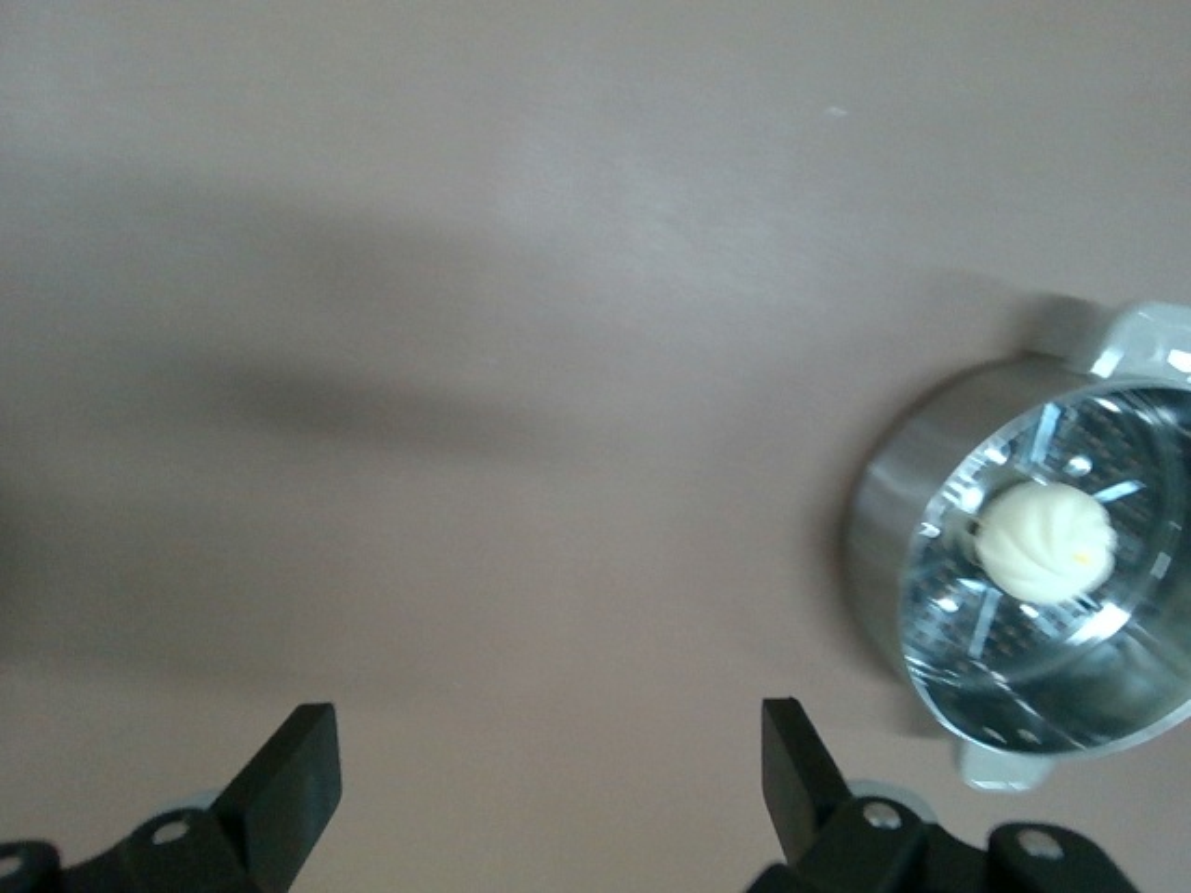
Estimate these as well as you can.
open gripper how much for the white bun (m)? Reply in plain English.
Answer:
About 0.081 m, judging by the image.
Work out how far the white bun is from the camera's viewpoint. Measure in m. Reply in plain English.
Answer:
Around 0.440 m.
